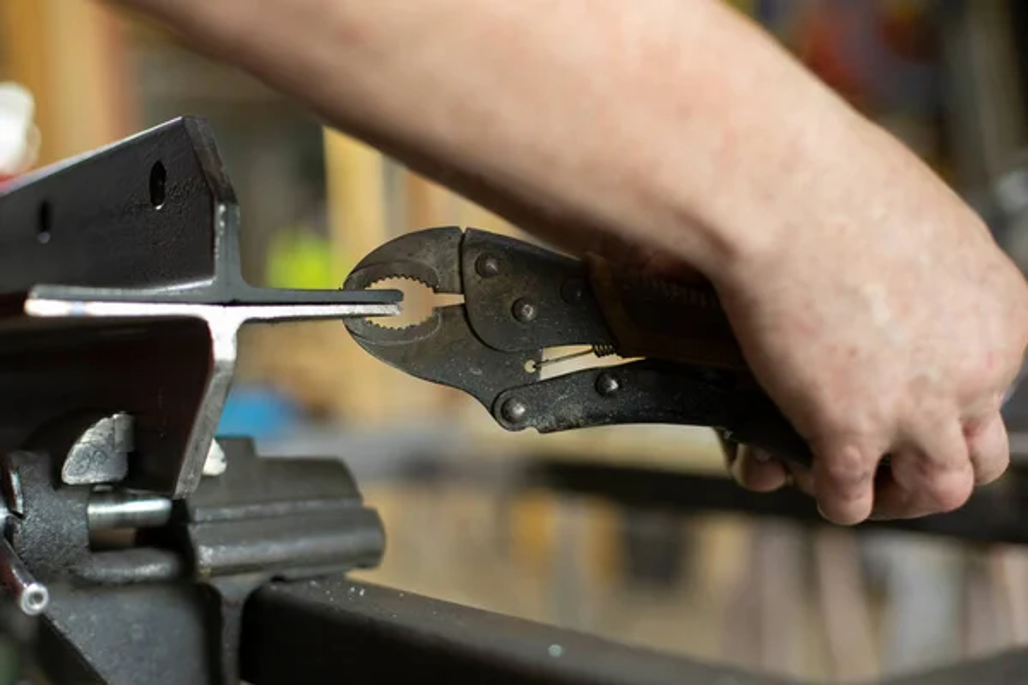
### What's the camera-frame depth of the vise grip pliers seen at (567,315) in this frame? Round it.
0.58 m

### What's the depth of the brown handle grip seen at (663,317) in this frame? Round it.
0.58 m

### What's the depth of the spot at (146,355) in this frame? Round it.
0.52 m

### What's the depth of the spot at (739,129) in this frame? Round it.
0.52 m

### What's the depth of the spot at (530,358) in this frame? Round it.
0.58 m

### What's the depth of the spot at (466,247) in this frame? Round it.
0.56 m

